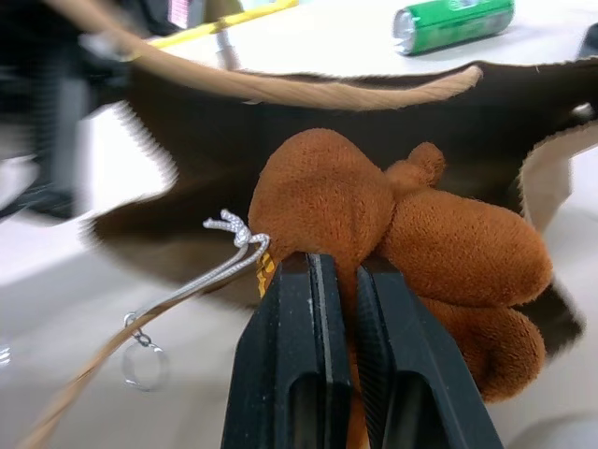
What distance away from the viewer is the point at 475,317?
0.094 metres

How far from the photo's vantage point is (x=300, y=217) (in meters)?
0.098

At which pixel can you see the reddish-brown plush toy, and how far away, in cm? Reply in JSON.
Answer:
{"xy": [392, 235], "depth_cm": 10.0}

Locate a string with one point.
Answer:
(215,274)

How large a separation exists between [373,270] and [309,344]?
1.10 inches

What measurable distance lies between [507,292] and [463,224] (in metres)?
0.020

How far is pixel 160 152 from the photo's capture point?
14.4 centimetres

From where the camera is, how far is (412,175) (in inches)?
4.80

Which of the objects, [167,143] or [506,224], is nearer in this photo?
[506,224]

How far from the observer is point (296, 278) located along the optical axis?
0.076 metres

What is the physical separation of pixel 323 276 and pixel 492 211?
0.053 m

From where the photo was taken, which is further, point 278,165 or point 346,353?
point 278,165

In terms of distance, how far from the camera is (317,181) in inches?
4.04

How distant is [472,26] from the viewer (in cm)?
45.6

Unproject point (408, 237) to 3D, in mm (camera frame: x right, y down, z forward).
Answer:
(31, 4, 98)

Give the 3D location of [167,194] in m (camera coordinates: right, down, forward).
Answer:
(-0.054, -0.013, 0.158)

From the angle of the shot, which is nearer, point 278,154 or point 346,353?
point 346,353

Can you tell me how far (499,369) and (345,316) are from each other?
43 mm

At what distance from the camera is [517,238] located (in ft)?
0.302
